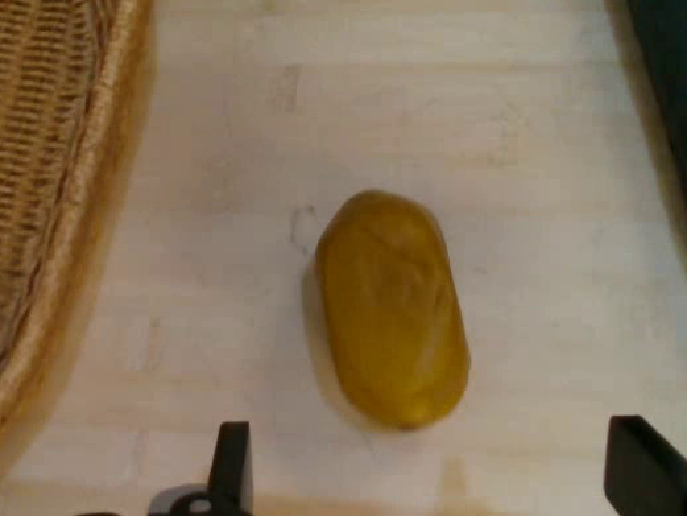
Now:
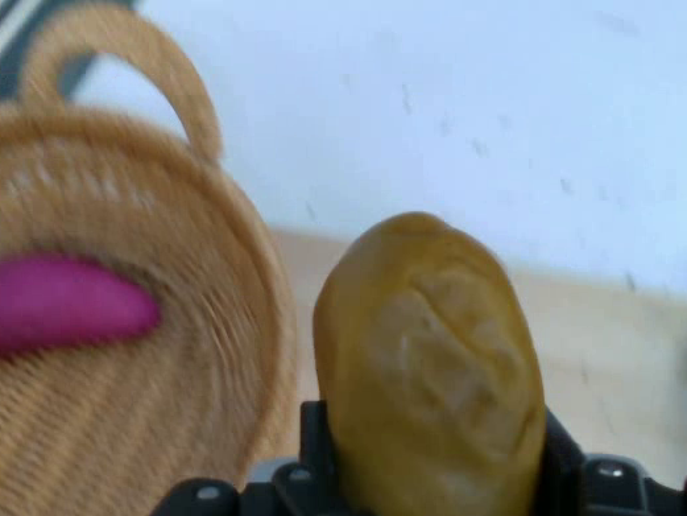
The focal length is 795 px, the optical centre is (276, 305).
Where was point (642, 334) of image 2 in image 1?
out of view
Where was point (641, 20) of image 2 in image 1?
out of view
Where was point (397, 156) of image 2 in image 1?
out of view
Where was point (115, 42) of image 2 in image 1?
out of view
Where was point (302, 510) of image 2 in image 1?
on the gripper
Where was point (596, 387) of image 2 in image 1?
out of view
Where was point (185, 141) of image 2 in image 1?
out of view
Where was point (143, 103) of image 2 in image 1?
out of view
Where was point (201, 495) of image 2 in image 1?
on the gripper
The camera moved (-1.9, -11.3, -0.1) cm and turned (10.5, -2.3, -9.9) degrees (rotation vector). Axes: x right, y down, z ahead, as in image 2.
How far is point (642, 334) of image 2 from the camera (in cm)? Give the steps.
Same point in image 1: out of view, so can't triangulate
Depth ≈ 42.0 cm
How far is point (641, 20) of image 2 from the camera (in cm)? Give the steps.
Same point in image 1: out of view, so can't triangulate
Depth ≈ 50.1 cm
